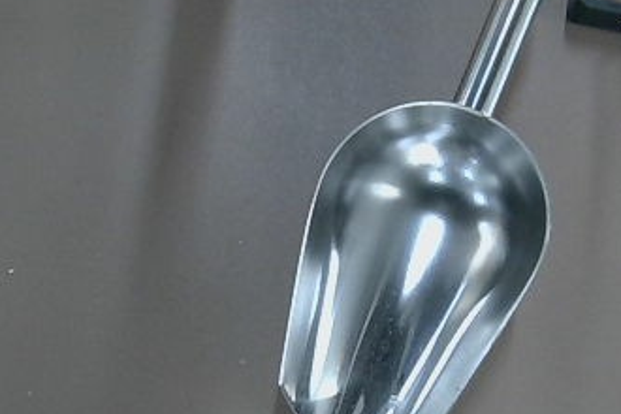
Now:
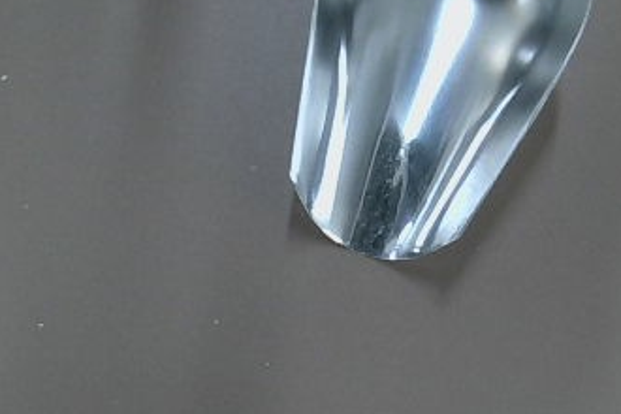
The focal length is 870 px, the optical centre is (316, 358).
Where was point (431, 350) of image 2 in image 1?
out of view
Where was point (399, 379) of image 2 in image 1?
out of view
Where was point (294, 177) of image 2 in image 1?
[281, 378]
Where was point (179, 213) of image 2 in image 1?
[173, 402]
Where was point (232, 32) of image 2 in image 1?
[224, 236]
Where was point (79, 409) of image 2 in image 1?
out of view
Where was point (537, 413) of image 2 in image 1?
out of view
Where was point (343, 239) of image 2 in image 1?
out of view
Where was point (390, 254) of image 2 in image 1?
out of view
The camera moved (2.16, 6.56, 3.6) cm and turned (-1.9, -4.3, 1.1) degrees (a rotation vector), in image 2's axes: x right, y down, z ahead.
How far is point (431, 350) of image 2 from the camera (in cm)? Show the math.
Same point in image 1: out of view, so can't triangulate
Estimated depth ≈ 34.1 cm
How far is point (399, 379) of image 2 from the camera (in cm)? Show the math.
Same point in image 1: out of view, so can't triangulate
Estimated depth ≈ 34.0 cm
